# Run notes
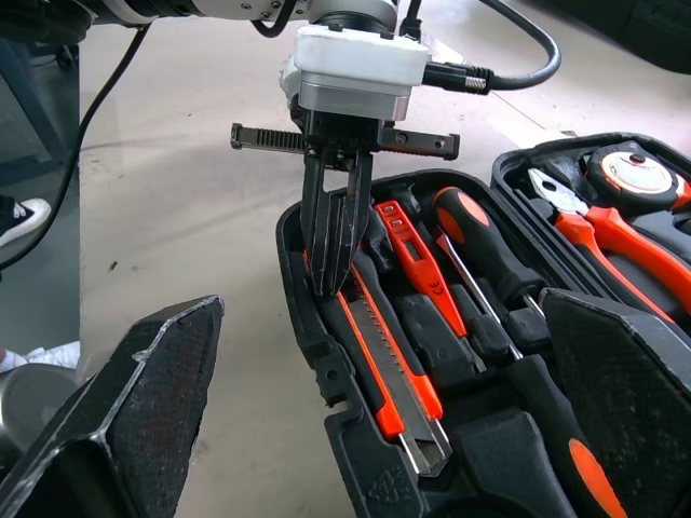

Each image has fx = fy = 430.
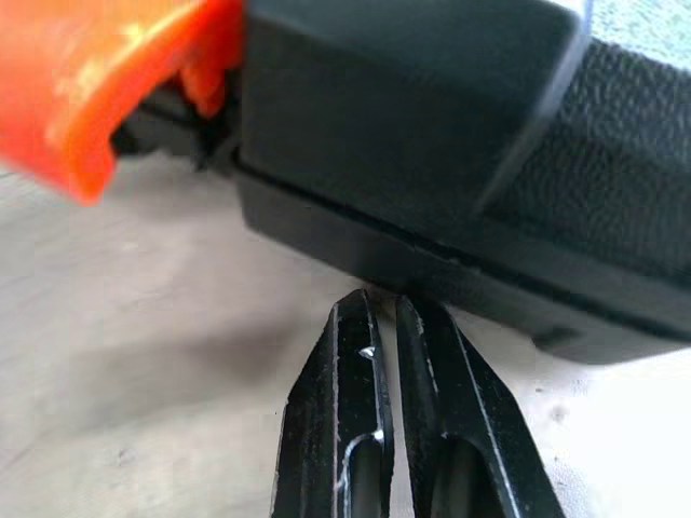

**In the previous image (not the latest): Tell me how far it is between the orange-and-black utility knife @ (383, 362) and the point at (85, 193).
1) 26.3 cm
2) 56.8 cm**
1

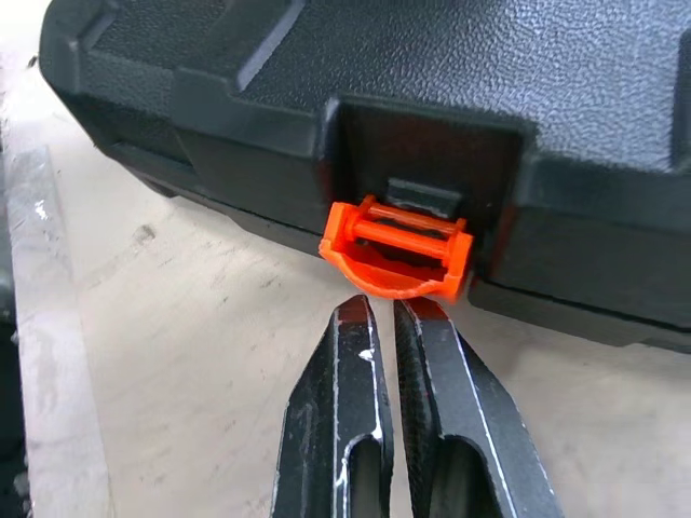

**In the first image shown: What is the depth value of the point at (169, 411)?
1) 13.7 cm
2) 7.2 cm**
2

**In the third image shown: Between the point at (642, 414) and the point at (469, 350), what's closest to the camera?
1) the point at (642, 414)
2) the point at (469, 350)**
2

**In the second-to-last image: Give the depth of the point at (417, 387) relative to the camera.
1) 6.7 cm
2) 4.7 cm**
1

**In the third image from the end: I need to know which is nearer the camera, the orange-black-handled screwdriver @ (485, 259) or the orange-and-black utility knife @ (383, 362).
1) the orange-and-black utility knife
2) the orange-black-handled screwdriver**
1

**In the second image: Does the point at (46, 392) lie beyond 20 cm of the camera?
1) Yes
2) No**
2

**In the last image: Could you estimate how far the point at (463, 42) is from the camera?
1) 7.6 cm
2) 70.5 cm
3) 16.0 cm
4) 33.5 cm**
1

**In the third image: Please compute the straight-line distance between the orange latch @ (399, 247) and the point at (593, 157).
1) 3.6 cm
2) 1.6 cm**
1

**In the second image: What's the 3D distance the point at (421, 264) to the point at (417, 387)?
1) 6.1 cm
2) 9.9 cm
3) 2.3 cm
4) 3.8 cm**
3

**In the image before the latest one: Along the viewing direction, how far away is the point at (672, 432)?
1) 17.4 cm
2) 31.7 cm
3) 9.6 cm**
3

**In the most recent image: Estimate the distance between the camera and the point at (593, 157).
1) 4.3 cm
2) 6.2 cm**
2

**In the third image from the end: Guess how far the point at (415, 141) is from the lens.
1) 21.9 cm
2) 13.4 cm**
1

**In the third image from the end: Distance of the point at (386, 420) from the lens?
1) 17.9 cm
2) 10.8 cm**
1

